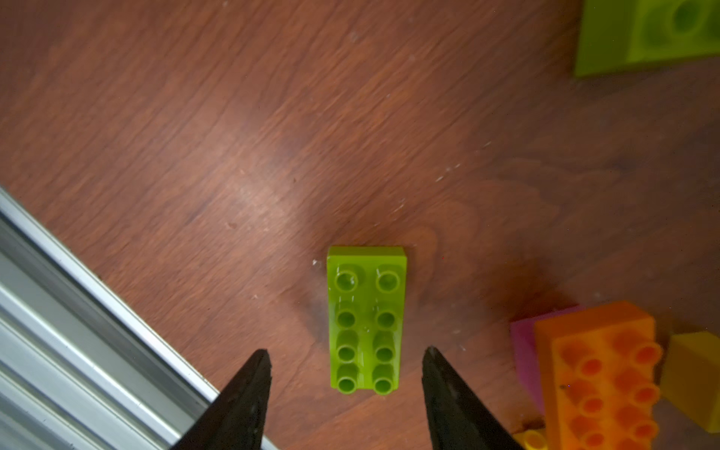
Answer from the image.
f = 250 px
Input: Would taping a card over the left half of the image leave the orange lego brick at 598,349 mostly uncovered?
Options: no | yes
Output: yes
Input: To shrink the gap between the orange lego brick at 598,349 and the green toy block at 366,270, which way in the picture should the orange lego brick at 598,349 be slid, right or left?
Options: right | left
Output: left
